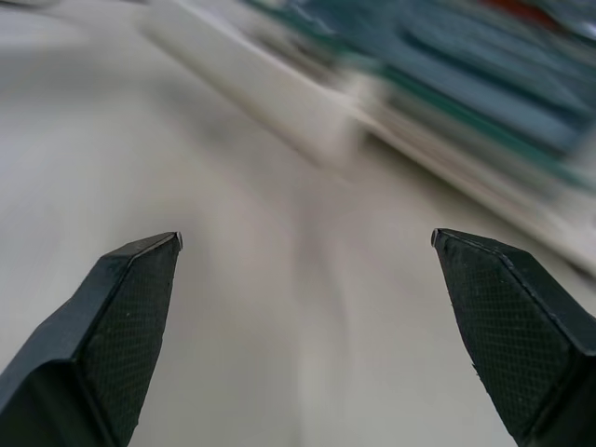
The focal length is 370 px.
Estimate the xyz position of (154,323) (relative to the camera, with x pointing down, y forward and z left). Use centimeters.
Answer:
(2.2, 8.0, 3.0)

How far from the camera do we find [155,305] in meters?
0.082

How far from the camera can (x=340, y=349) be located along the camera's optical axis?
14.8cm

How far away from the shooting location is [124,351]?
66mm

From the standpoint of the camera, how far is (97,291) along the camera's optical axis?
2.57 inches

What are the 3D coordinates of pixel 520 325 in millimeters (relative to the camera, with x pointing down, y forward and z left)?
(19, 66, -41)

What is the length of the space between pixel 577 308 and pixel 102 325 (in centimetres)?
8.0

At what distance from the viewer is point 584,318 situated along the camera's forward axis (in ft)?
0.197

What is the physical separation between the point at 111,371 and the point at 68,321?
0.44 inches

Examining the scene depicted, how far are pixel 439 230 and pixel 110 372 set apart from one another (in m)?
0.085

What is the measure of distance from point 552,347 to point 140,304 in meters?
0.075

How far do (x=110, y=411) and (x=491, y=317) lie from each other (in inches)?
2.92

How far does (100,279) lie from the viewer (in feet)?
0.224

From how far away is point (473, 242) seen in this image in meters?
0.083

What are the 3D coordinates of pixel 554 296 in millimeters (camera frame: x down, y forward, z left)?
(13, 64, -46)

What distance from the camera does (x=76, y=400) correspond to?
57mm

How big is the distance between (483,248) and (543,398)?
0.098 feet

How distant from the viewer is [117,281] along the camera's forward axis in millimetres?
67
